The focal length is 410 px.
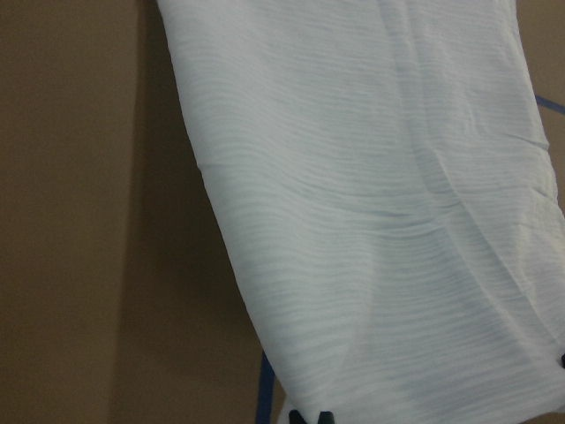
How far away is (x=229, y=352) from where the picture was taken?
244mm

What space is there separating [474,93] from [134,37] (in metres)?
0.283

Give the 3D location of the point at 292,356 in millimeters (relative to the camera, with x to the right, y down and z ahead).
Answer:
(4, 61, 175)

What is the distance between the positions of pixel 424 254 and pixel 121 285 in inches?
7.64

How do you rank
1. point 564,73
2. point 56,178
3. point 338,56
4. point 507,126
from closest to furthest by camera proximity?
point 56,178 → point 338,56 → point 507,126 → point 564,73

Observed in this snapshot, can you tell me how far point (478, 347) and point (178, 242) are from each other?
0.199 metres

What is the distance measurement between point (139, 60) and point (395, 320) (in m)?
0.227

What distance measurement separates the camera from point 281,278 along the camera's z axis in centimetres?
18.9

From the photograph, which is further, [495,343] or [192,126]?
[495,343]

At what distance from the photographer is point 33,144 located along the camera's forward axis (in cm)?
22.6

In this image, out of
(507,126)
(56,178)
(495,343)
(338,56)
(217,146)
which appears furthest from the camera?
(507,126)

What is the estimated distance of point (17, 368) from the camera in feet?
0.667

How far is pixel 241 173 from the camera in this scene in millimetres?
205

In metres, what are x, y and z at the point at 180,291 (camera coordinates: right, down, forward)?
(-0.060, 0.045, 0.240)

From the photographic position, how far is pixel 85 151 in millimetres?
236

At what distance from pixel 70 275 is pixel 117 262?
0.025 metres

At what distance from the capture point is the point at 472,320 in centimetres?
26.8

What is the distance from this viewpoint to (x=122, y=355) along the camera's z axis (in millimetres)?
223

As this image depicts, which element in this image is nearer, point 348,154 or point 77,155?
point 77,155

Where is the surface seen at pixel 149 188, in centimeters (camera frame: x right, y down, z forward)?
(-8.0, -1.5, 24.5)

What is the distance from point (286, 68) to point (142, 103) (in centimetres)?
10.1

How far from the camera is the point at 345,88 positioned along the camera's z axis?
306 millimetres
